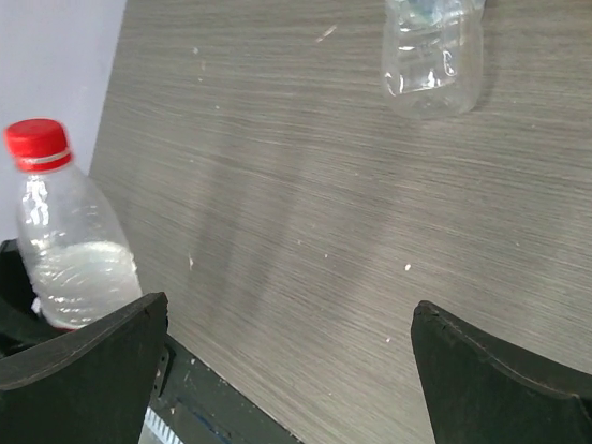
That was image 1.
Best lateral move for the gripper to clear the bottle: right.
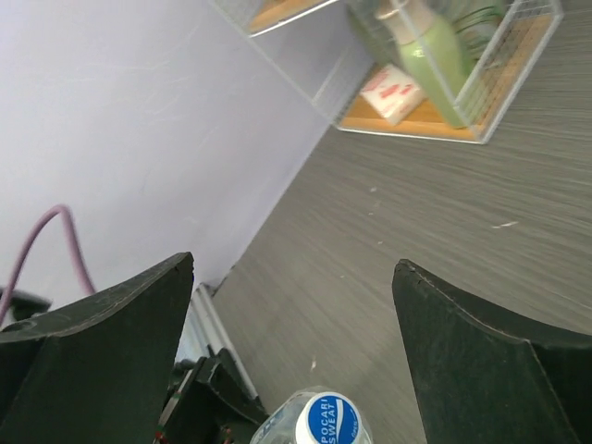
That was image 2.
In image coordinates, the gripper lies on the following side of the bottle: left.
